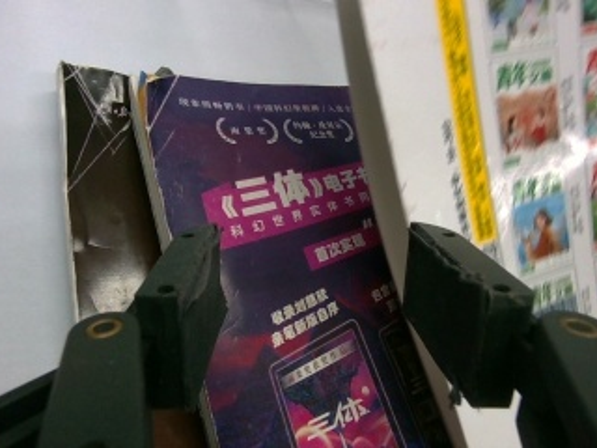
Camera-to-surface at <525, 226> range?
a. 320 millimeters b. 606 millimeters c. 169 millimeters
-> c
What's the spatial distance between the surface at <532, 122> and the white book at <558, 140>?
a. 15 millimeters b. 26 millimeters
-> a
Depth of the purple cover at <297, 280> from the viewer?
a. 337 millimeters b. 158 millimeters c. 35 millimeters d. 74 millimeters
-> b
